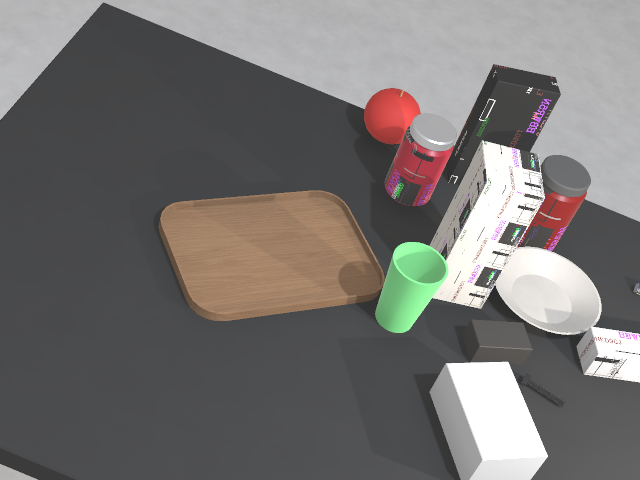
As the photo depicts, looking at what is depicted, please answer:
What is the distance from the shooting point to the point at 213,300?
4.082 feet

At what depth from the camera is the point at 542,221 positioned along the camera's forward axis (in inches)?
55.30

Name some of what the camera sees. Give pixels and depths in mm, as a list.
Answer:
- box [504, 115]: 1428 mm
- cup [406, 292]: 1233 mm

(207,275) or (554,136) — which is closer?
(207,275)

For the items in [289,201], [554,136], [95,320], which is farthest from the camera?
[554,136]

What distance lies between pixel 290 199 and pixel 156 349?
305 mm

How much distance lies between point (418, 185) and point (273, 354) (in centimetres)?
33.1

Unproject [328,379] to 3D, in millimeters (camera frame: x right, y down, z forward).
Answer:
(9, 152, 1215)

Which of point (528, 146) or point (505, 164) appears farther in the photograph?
point (528, 146)

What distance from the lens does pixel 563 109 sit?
312.6 cm

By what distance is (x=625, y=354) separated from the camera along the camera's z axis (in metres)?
1.311

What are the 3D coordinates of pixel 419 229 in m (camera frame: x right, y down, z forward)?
(0.128, -0.013, 1.427)

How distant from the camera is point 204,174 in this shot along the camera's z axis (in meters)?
1.388

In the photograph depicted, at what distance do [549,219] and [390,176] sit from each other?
20.9 centimetres

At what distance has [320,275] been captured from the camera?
4.321ft

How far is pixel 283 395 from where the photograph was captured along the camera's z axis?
1183mm

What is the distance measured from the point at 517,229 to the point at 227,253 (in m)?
0.335

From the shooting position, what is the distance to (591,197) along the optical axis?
287.7cm
